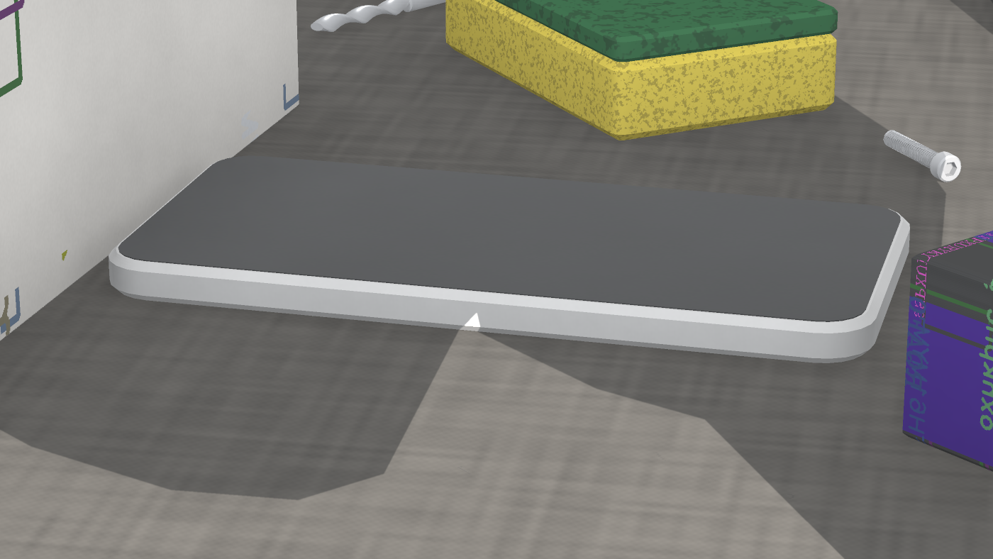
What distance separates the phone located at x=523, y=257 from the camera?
557 mm or so.
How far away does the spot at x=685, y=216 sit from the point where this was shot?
I'd say 581 mm.
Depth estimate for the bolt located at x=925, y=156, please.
It's 632 mm away.
